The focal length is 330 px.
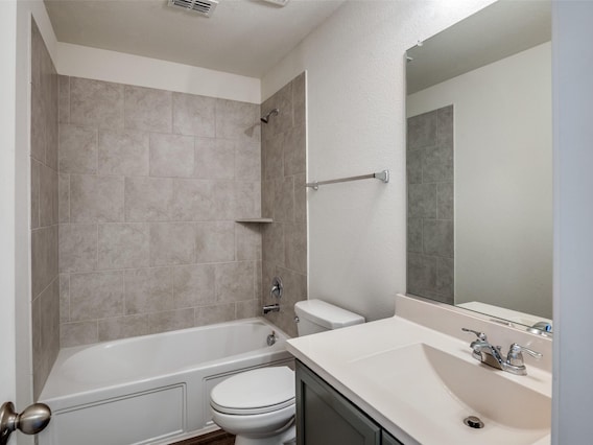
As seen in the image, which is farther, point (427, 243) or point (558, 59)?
point (427, 243)

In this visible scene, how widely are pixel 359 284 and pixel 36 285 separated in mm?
1597

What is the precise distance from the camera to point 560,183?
32cm

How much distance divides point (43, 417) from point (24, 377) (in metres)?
1.21

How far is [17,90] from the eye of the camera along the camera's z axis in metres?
1.26

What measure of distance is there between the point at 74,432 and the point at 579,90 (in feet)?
7.52

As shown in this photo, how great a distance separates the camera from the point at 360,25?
1.65 m

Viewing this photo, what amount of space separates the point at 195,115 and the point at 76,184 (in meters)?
1.00

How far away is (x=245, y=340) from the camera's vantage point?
2665 millimetres

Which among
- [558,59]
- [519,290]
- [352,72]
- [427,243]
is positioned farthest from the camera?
[352,72]

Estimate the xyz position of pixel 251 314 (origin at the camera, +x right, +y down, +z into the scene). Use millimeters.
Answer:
(-399, 804, 2826)

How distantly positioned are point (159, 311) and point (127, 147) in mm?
1251

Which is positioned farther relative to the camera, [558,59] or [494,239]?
[494,239]

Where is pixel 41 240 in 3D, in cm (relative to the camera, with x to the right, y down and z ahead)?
(-133, 10, 165)

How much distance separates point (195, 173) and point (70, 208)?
893 millimetres

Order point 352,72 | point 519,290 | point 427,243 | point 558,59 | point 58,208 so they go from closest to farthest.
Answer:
point 558,59
point 519,290
point 427,243
point 352,72
point 58,208

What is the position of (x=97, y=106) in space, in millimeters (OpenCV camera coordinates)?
(-1401, -819, 2241)

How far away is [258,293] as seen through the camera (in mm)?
2833

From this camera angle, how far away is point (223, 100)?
2.69 meters

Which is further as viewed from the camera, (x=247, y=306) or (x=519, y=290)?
(x=247, y=306)

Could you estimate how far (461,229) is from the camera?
1.26 meters

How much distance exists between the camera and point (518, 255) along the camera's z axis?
3.55 feet

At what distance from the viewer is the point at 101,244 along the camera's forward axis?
7.46 feet
